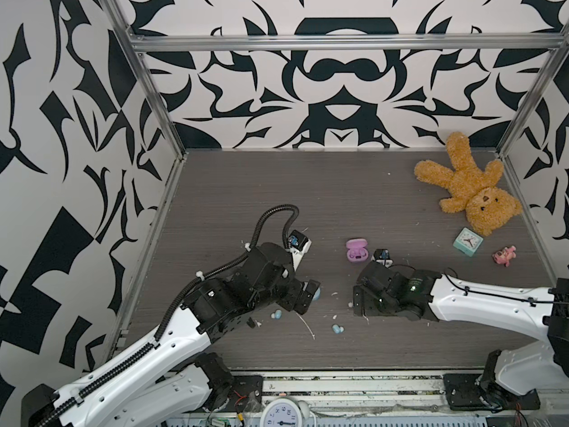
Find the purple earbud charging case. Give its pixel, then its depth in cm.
(356, 247), 98.4 cm
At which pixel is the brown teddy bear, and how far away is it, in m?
(489, 207), 0.983 m
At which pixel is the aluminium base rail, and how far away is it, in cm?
(377, 392), 76.9 cm
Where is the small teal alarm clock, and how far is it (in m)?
(468, 241), 0.986 m
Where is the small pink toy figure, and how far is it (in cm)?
(503, 256), 94.8 cm
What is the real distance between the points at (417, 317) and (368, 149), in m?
0.791
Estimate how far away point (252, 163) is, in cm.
123.7
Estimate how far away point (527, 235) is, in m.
1.034
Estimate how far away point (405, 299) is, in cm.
60.9
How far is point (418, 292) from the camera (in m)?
0.598
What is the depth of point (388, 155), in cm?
128.7
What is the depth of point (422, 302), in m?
0.581
